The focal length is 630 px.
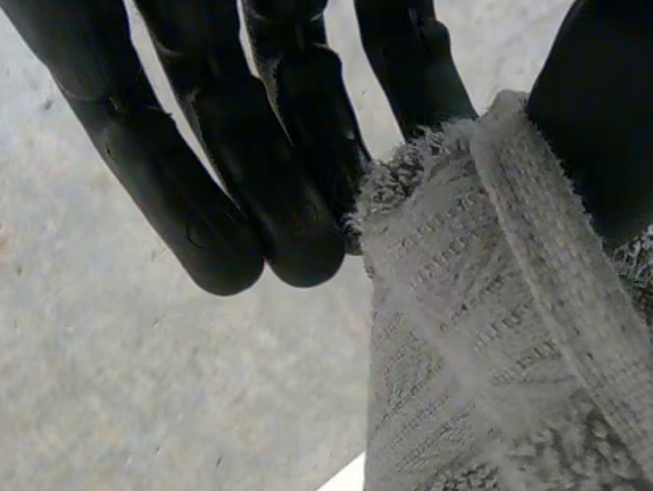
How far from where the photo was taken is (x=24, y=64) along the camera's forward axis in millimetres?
611

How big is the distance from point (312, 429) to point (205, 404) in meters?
0.124

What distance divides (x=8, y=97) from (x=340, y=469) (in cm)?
51.3

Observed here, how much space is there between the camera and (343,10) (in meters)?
0.728

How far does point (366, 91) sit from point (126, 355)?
15.67 inches

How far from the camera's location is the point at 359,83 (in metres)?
0.743

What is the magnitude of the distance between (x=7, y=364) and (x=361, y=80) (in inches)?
18.93

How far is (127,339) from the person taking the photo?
25.33 inches

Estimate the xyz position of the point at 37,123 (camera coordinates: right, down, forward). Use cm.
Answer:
(-27.0, -11.4, 61.6)

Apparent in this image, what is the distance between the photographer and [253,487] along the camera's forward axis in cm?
68.2

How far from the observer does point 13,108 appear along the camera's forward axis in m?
0.609

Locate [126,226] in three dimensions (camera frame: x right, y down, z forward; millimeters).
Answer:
(-199, -18, 643)

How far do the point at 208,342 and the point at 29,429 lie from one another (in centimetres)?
18.9

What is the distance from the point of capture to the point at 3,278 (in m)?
0.610

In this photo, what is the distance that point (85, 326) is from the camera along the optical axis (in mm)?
632

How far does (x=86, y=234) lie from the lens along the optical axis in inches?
24.87

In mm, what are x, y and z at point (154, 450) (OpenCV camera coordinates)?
(-179, 215, 651)

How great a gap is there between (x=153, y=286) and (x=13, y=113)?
20.4 centimetres
